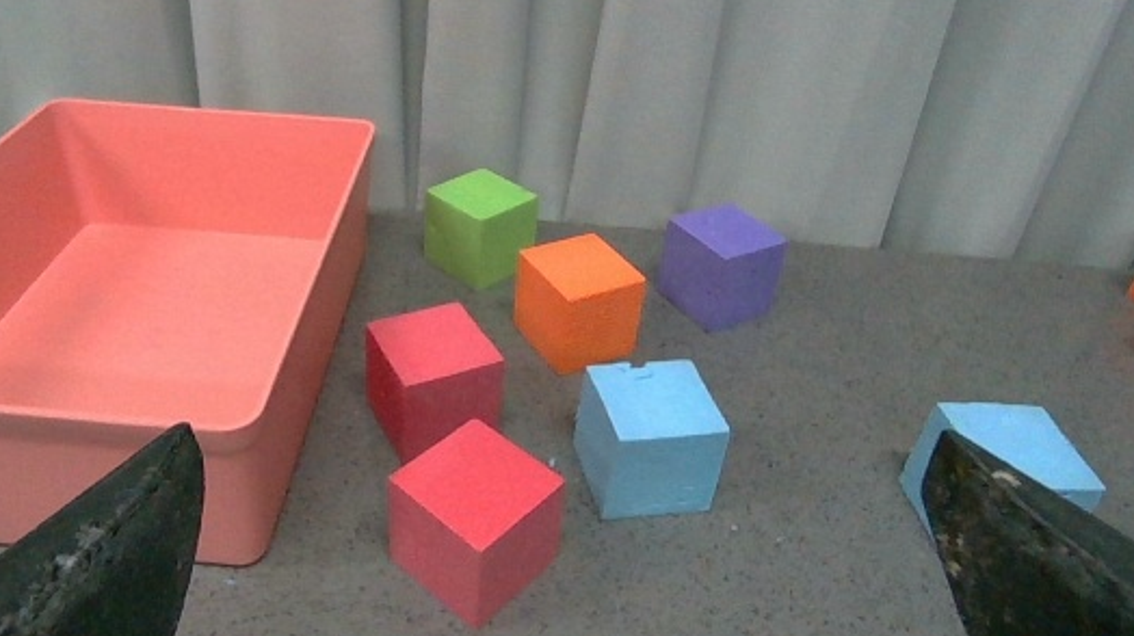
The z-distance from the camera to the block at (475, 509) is 15.2 in.
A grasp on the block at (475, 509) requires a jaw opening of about 3.3 in.
